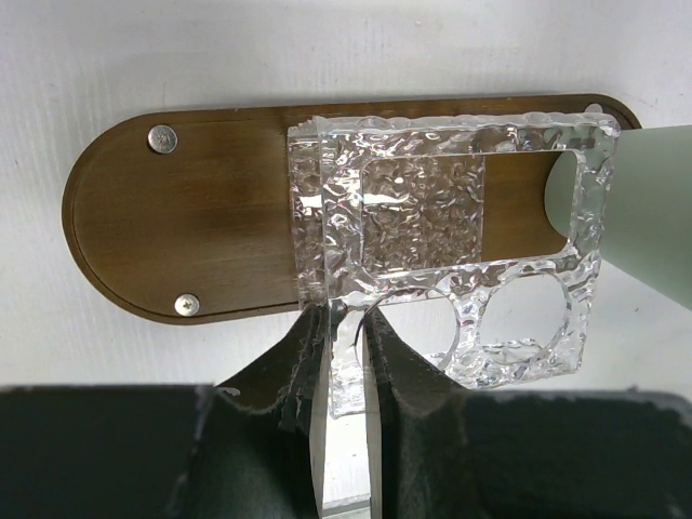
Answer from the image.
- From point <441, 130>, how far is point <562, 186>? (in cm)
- It comes to 12 centimeters.
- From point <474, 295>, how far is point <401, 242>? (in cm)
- It comes to 3 centimeters.
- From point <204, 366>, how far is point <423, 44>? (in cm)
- It comes to 22 centimeters.
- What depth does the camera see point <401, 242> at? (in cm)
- 14 centimeters or so.
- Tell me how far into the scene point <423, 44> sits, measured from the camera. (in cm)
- Maybe 22 centimeters.
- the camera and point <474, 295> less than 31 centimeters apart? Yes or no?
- Yes.
